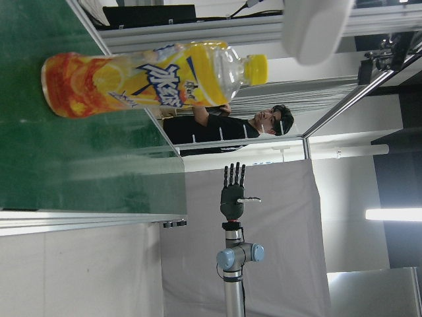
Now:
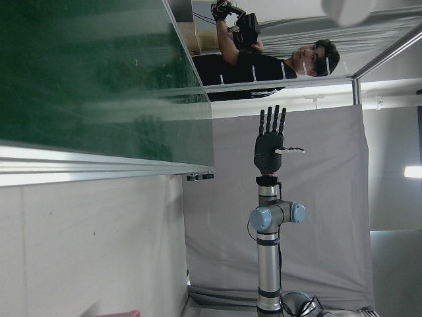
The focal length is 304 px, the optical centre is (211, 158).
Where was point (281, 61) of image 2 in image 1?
[245, 122]
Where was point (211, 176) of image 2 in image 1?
[185, 223]
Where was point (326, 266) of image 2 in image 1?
[290, 303]
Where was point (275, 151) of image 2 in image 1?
[238, 200]
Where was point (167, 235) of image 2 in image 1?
[145, 277]
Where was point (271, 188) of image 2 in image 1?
[236, 232]
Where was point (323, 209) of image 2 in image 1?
[284, 250]
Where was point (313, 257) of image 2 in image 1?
[278, 295]
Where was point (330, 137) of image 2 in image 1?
[287, 187]
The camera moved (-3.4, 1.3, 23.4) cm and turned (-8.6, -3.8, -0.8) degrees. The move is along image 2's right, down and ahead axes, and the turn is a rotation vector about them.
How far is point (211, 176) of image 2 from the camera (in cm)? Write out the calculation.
Same point in image 1: (185, 223)
Lens distortion: small
Corrected for the turn = (185, 223) rotated by (8.6, 3.8, 0.8) degrees = (205, 176)
Shift in x = 205 - 211 = -6 px, too small to triangulate
Depth by eye ≈ 132.2 cm
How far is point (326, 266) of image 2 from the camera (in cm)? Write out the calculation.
Same point in image 1: (290, 303)
Lens distortion: small
Corrected for the turn = (290, 303) rotated by (8.6, 3.8, 0.8) degrees = (305, 254)
Shift in x = 305 - 326 = -21 px
Pixels from centre = 305 - 211 = 94 px
Depth = (focal length · move right - pixels from centre · move ahead) / shift = (304 · (-3.4) - 94 · 23.4) / (-21) = (-1033.6 - 2199.6) / (-21) = -3233.2 / (-21) = 154.0 cm
